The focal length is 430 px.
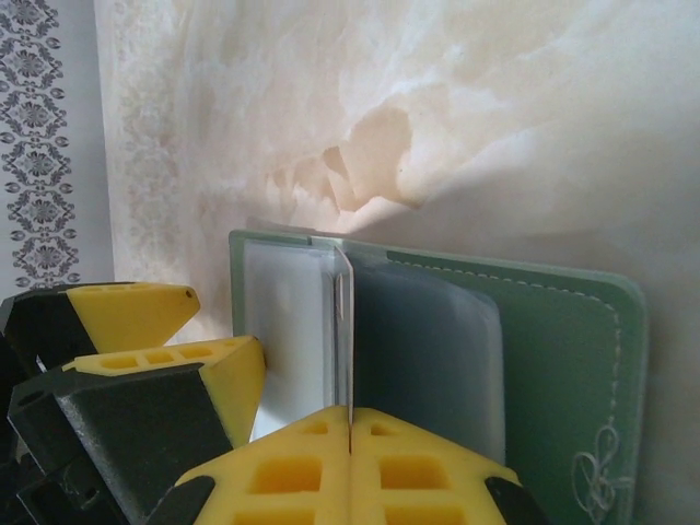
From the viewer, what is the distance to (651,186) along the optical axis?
0.217 feet

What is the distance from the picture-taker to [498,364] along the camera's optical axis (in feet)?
0.297

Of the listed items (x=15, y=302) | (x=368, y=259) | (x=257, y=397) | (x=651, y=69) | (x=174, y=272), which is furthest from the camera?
(x=174, y=272)

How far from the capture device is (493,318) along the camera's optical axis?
0.091 meters

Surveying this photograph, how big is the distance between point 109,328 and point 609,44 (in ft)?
0.777

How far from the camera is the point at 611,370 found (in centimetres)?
7.3

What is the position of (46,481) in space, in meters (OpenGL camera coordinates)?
(-0.081, -0.057, -0.114)

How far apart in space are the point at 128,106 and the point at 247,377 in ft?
1.129

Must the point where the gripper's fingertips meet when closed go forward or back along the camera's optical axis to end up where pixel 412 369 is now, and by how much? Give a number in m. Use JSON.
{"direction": "forward", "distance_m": 0.019}

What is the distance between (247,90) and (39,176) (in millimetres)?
508

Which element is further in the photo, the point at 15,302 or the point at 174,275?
the point at 174,275

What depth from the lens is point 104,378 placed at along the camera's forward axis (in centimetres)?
11.8

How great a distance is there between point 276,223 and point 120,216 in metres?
0.374

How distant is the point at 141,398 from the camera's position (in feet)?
0.393

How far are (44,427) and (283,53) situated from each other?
138 millimetres

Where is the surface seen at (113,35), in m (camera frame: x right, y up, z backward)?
(-0.232, 0.227, -0.417)

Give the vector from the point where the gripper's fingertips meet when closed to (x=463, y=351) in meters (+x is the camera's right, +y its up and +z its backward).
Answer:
(0.025, 0.016, -0.004)

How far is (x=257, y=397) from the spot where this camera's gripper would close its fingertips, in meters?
0.073

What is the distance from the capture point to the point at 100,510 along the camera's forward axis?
4.75 inches

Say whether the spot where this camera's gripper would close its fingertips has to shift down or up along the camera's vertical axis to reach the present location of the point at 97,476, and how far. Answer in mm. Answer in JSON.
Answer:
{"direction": "down", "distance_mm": 24}

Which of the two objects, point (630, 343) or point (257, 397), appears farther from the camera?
point (257, 397)

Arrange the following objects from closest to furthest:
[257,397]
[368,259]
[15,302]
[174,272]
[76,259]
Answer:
[368,259]
[257,397]
[15,302]
[174,272]
[76,259]

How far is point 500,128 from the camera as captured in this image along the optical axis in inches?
3.41

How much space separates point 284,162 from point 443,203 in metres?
0.079

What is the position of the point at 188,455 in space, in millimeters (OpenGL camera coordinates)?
(-49, -57, -129)

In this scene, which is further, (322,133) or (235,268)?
(235,268)

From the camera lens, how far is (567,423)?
0.080 meters
